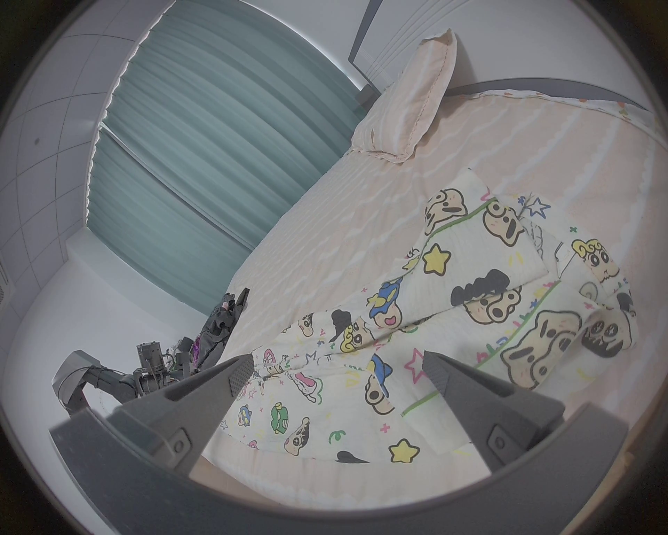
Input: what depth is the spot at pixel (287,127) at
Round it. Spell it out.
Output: one hundred twenty centimetres
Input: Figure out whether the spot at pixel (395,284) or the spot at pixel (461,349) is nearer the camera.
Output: the spot at pixel (461,349)
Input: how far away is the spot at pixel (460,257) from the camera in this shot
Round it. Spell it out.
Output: twelve centimetres
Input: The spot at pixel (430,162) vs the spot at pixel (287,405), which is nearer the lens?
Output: the spot at pixel (287,405)
